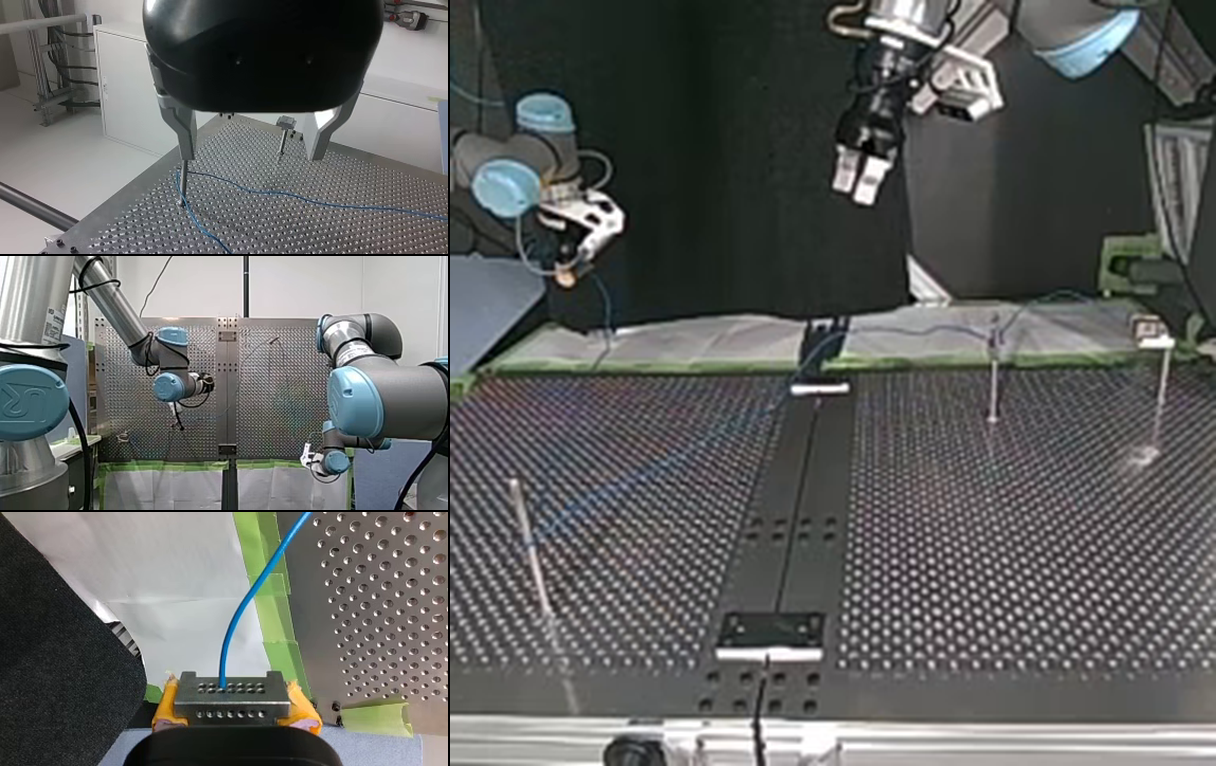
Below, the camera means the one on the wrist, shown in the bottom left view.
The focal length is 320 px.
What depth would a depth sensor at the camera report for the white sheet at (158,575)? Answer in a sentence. I'd say 0.410 metres.
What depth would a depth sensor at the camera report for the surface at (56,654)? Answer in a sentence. I'd say 0.487 metres.
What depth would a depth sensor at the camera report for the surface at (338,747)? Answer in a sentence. I'd say 0.468 metres.
